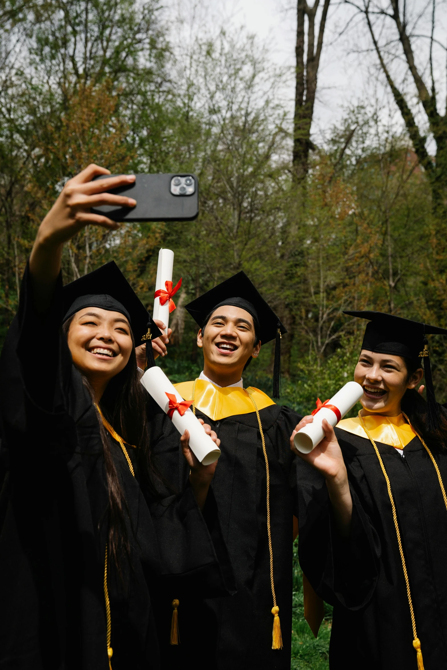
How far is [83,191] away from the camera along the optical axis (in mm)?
1344

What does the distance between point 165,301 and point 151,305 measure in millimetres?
8981

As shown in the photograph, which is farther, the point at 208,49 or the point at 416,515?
the point at 208,49

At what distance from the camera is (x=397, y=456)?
2.58m

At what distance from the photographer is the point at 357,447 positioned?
2596 mm

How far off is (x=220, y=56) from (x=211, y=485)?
998cm

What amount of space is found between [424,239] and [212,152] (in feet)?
18.5

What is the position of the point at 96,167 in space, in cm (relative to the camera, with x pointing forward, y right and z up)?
(133, -33, 43)

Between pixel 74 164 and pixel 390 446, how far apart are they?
323 inches

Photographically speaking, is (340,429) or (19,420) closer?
(19,420)

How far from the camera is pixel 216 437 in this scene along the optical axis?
2.07 m

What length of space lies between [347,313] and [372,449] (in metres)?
0.70

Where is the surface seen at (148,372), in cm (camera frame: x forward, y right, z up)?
(211, -31, -15)

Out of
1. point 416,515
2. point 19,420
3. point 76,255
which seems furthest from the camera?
point 76,255

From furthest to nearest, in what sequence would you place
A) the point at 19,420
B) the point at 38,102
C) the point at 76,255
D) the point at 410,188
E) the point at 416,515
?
the point at 410,188, the point at 38,102, the point at 76,255, the point at 416,515, the point at 19,420

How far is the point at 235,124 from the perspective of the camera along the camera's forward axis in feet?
33.2

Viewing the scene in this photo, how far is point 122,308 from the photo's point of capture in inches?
89.0

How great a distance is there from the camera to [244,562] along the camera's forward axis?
237cm

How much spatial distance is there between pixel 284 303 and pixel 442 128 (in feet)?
18.0

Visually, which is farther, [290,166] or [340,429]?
[290,166]

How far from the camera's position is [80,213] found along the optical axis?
1.36 metres

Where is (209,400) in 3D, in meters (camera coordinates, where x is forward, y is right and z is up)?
(2.76, -0.08, -0.35)

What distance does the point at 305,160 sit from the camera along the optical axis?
1271cm
